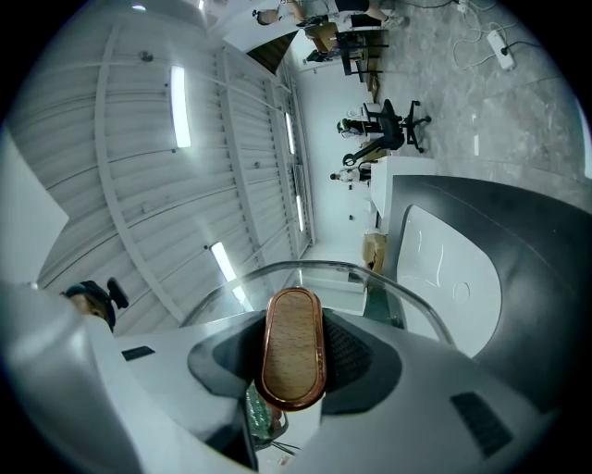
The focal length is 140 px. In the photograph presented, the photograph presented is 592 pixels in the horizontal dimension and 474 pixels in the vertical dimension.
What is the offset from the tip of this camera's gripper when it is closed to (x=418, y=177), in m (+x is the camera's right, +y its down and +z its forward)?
(0.332, -0.228, 0.173)

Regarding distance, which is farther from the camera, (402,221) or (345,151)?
(345,151)

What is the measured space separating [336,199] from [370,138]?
7.564 feet

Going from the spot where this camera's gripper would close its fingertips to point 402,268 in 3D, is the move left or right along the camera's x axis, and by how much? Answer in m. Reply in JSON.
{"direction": "right", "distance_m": 0.410}

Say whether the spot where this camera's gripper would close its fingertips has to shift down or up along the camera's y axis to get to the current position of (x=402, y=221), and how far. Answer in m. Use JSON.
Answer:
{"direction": "up", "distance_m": 0.129}

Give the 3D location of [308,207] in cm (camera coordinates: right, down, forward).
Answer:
(45.2, -130.9, 507.0)

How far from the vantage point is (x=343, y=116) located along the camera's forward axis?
3396 millimetres

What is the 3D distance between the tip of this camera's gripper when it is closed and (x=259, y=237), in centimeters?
285.4

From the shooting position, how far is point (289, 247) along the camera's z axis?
180.81 inches

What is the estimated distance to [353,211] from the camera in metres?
4.830

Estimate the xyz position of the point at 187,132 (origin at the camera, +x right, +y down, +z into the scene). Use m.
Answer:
(-1.266, -1.282, 1.115)

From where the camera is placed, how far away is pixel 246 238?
2.766 metres

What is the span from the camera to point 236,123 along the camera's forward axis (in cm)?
211.9

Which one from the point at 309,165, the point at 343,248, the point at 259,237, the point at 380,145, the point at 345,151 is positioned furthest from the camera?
the point at 343,248

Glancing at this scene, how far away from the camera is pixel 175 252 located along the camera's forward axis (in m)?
1.481

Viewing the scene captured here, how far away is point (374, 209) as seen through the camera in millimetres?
4005

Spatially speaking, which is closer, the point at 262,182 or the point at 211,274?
the point at 211,274

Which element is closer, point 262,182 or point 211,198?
point 211,198

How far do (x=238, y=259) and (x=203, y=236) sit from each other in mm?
867

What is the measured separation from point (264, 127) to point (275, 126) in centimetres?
40.3

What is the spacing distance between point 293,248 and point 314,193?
2177mm

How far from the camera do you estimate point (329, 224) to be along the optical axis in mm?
5415

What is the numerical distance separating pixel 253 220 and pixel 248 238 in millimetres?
408

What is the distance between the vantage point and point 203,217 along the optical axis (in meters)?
1.846

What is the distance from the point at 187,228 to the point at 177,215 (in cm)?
22.6

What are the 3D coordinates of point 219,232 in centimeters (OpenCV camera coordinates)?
(-127.6, -17.1, 215.0)

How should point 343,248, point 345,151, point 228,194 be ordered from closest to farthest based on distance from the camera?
point 228,194, point 345,151, point 343,248
